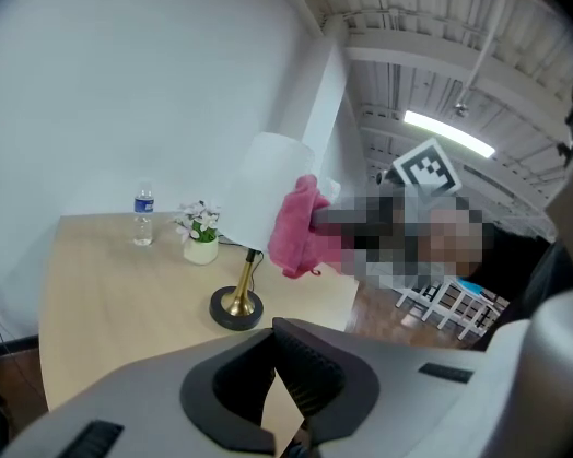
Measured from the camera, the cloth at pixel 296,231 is 20 cm away.
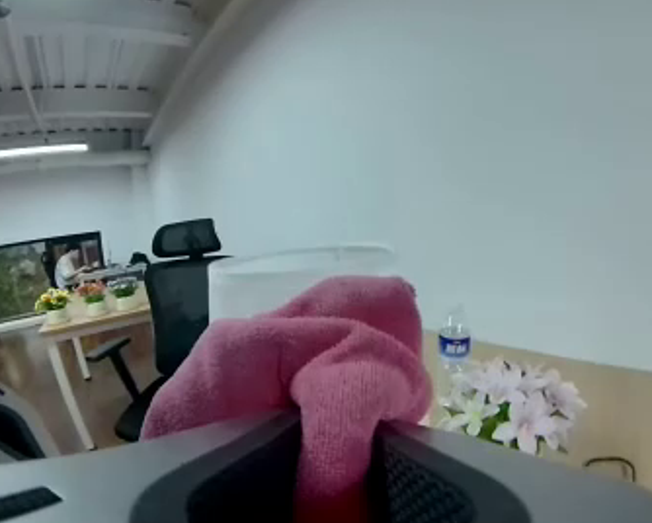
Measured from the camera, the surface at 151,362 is 239 cm away.
